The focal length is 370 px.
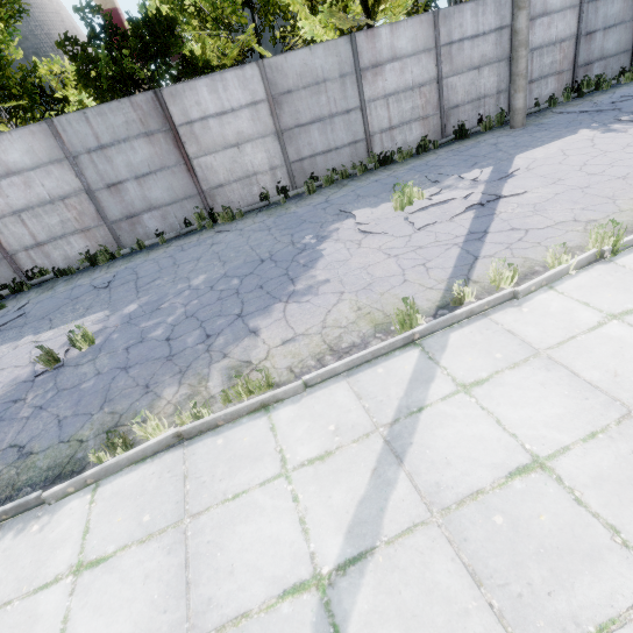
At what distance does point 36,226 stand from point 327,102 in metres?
9.35

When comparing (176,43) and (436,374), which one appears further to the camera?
(176,43)

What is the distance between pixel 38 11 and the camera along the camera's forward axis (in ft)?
192

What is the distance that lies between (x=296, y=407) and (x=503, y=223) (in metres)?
5.23

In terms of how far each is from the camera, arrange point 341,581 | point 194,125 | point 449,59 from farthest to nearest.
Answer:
1. point 449,59
2. point 194,125
3. point 341,581

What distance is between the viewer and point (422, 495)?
9.99 ft

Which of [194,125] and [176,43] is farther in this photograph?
[176,43]

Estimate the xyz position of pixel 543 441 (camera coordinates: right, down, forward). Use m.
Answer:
(1.98, 1.09, 3.14)

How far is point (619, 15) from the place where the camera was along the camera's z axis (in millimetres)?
13649

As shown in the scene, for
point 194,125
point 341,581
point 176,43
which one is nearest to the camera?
point 341,581

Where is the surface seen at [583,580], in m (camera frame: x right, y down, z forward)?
(1.72, 1.70, 2.31)

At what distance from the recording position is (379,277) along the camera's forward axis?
6312 millimetres

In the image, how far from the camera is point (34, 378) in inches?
256

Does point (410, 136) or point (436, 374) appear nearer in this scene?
point (436, 374)

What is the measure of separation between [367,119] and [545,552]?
1271 centimetres

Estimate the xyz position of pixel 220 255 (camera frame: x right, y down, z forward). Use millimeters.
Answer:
(-2355, -1502, 9322)

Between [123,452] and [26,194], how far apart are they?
989 centimetres

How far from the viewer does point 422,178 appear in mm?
10106

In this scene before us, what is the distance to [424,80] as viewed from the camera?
40.7 feet

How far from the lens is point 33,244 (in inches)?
441

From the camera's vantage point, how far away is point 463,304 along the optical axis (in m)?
5.07

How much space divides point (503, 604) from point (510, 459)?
3.62ft

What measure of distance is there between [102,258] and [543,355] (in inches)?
458
